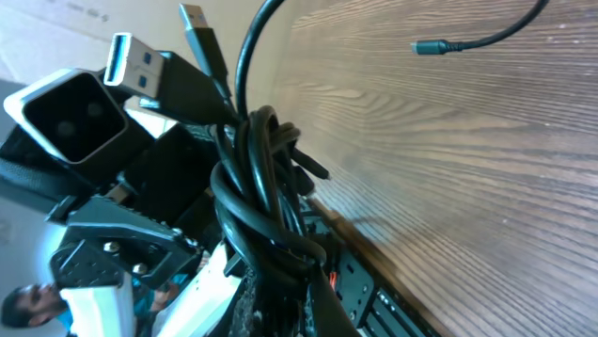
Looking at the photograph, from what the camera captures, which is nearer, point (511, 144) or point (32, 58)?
point (511, 144)

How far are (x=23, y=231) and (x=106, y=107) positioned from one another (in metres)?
3.655

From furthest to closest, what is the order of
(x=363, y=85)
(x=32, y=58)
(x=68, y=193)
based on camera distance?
(x=32, y=58)
(x=363, y=85)
(x=68, y=193)

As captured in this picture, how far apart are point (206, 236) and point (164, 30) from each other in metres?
0.714

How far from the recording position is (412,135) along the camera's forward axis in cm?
36.4

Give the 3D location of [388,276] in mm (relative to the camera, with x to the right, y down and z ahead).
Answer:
(104, 125, 355)

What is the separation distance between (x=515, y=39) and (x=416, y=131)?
127mm

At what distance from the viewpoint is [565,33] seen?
0.240m

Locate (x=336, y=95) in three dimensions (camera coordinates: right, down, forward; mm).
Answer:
(67, -131, 547)

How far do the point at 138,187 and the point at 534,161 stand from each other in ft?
0.964

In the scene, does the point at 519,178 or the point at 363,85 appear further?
the point at 363,85

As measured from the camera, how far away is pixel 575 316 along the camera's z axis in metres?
0.203

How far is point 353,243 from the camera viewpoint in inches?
16.77

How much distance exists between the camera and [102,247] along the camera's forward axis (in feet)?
0.552

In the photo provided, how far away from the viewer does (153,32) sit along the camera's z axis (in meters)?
0.743

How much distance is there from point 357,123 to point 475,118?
0.193 meters

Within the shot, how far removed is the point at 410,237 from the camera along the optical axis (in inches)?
13.31

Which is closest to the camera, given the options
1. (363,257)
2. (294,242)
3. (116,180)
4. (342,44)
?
(294,242)

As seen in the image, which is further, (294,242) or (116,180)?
(116,180)

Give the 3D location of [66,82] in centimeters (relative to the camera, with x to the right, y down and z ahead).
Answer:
(-12.6, -4.7, 16.3)

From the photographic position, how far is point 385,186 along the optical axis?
38.9 centimetres

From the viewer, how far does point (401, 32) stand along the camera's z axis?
1.367 feet

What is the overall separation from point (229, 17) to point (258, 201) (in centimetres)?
83.2
